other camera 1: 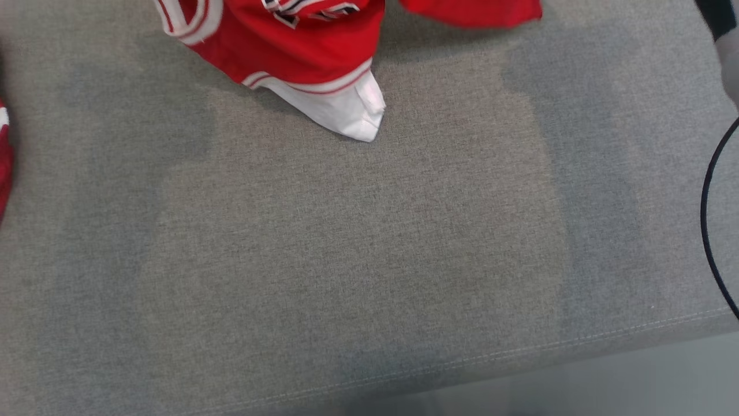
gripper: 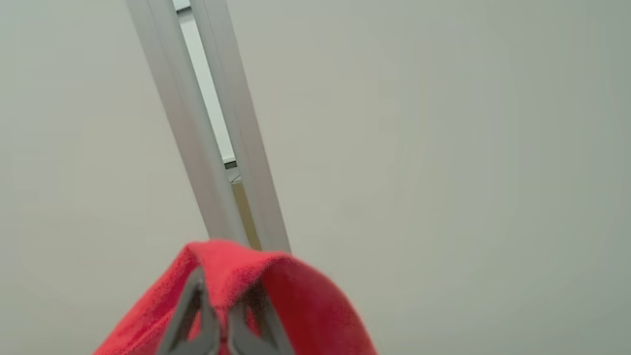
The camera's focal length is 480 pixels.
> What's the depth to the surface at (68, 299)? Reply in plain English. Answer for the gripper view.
It's 52.6 cm away.
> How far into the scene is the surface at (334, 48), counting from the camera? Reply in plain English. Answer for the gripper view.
That's 46.0 cm.
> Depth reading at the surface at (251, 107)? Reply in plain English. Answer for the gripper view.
Somewhere near 47.5 cm.
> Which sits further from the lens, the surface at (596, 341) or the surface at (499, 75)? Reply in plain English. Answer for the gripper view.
The more distant is the surface at (596, 341).
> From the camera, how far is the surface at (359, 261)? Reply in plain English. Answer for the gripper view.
Roughly 52.2 cm from the viewpoint.
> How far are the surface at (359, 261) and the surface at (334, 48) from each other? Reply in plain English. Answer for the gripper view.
21.5 cm or so.
